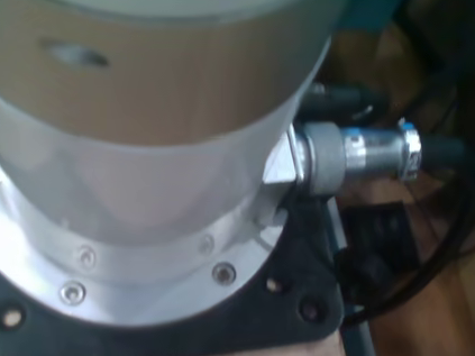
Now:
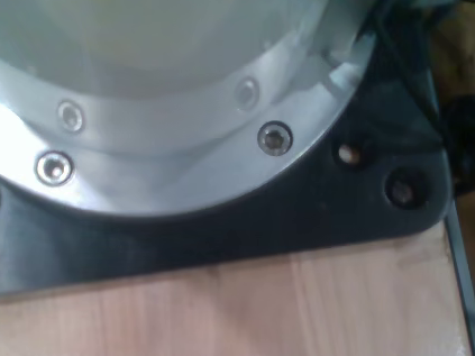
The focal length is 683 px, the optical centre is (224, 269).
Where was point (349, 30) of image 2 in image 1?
[271, 206]
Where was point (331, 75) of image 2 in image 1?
[260, 234]
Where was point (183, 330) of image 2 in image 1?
out of view
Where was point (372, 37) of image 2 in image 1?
[285, 211]
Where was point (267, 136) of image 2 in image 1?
[219, 272]
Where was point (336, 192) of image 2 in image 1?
[265, 310]
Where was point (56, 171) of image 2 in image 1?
[73, 295]
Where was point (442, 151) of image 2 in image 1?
[337, 284]
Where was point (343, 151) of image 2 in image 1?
[269, 283]
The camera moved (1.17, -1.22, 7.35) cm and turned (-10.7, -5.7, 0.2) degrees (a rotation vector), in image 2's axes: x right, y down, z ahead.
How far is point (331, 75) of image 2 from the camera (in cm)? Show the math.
In image 1: (260, 234)
Lens distortion: small
Corrected for the turn = (260, 234) rotated by (10.7, 5.7, -0.2) degrees = (331, 102)
Shift in y = 102 - 75 = 27 px
Pixels from centre = 102 - 269 = -167 px
Depth = (focal length × move down - pixels from centre × move ahead) / shift = (683 × (-1.22) - (-167) × 7.35) / 27 = (-833.26 - (-1227.45)) / 27 = 394.19 / 27 = 14.6 cm
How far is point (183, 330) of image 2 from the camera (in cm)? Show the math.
In image 1: out of view, so can't triangulate
Depth ≈ 17.6 cm
